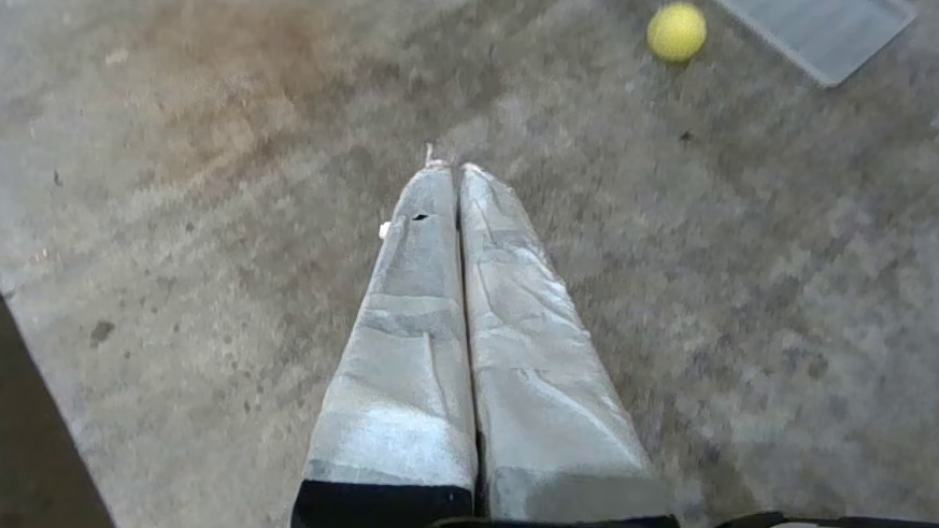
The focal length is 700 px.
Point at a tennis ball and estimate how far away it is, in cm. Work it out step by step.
Pixel: (676, 33)
Edges: (677, 2), (677, 61)
Span in the image = 61 - 2 = 59 px
True span ~ 6.8 cm
Distance = focal length * true span / span in the image = 700 * 6.8 / 59 = 80.7 cm
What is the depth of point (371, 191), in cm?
76.7
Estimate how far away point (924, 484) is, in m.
0.651
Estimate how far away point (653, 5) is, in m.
0.877
